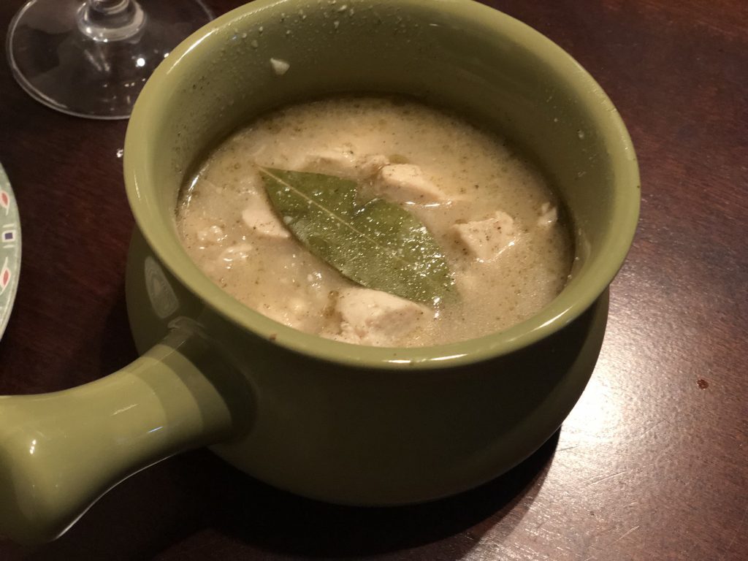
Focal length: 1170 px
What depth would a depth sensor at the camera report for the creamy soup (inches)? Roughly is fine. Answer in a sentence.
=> That's 13 in.
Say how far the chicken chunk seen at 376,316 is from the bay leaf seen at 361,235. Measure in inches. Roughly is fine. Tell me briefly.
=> Looks like 1 in.
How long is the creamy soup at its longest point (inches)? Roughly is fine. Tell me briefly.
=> 4 in, roughly.
